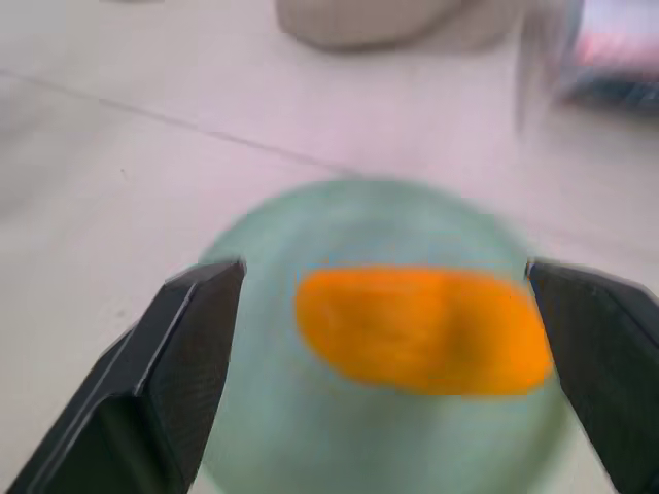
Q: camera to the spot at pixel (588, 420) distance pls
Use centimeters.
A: 7.6 centimeters.
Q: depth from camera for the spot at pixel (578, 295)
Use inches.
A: 3.1 inches.
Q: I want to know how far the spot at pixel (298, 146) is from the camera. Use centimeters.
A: 32.1 centimeters.
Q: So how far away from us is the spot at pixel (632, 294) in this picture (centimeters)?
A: 7.1 centimeters.
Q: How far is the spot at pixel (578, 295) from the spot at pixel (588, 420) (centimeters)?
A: 2.3 centimeters.
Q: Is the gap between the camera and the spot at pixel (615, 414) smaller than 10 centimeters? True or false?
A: True.
